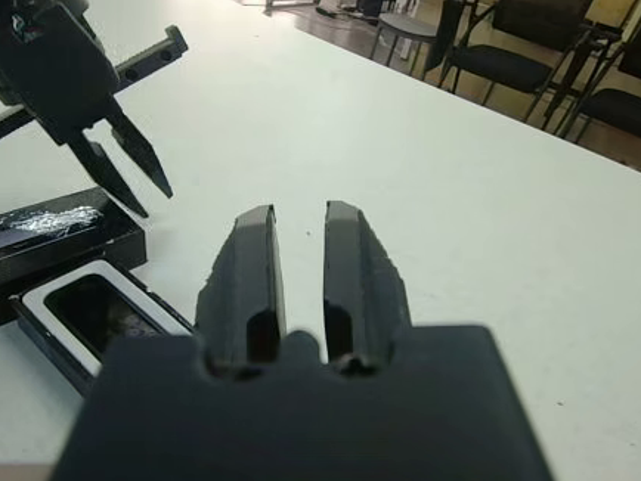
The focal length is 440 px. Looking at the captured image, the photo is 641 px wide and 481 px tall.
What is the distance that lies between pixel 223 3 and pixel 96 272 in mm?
750

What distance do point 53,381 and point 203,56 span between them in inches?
19.09

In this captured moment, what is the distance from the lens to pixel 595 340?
0.986ft

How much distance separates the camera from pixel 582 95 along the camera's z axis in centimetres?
262.8

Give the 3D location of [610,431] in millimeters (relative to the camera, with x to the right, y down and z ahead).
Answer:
(159, 105, 245)

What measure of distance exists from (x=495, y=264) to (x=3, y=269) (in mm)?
320

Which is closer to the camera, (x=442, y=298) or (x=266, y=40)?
(x=442, y=298)

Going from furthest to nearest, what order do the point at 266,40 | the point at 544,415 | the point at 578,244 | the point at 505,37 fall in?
1. the point at 505,37
2. the point at 266,40
3. the point at 578,244
4. the point at 544,415

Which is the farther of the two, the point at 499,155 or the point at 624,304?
the point at 499,155

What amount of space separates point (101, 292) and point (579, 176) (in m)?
0.508

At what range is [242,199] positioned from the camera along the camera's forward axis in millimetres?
343

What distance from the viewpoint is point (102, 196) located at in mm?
274

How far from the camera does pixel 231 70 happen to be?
55.7 centimetres

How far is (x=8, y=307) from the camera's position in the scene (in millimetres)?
216

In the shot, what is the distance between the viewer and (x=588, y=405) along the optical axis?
0.256 metres

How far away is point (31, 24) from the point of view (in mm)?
202

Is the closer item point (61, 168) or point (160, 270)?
point (160, 270)

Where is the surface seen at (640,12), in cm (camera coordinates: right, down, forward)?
(201.9, -144.2, 276.1)

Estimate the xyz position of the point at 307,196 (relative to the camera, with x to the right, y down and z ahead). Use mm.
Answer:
(-11, -37, 366)

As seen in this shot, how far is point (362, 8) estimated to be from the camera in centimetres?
425.7

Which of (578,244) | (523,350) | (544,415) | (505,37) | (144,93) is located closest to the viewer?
(544,415)

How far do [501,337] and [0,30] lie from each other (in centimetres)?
32.0

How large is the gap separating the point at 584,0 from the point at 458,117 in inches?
114.96
